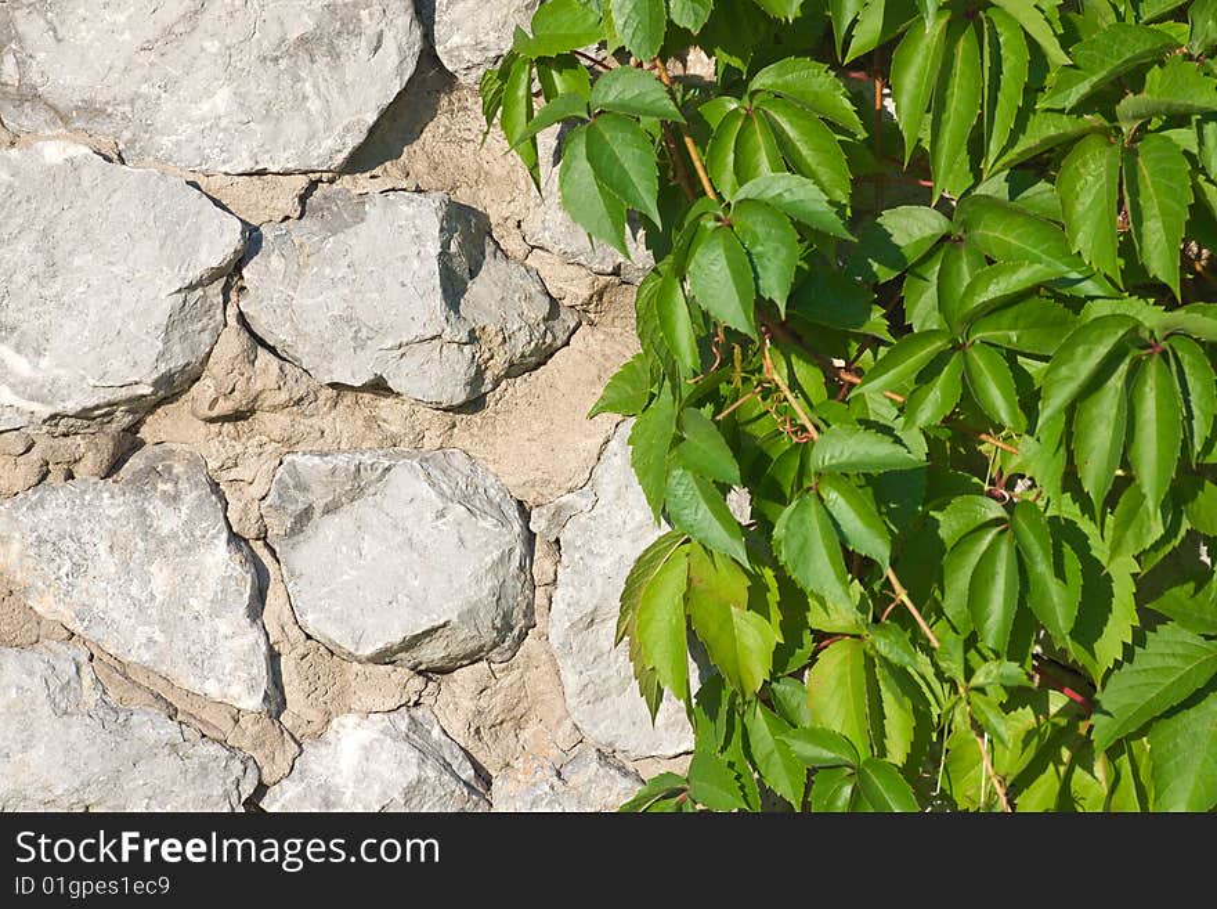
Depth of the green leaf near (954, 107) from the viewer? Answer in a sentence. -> The distance between the lens and the green leaf near (954, 107) is 96.4 cm.
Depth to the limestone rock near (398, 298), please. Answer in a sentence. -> Measured from the camera, the limestone rock near (398, 298) is 104.7 cm away.
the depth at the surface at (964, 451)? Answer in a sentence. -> In camera coordinates, the surface at (964, 451) has a depth of 104.8 cm.
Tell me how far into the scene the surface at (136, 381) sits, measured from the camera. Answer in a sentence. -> The surface at (136, 381) sits 101.6 cm from the camera.
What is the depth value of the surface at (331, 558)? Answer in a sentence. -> Seen from the camera, the surface at (331, 558) lies at a depth of 105.8 cm.
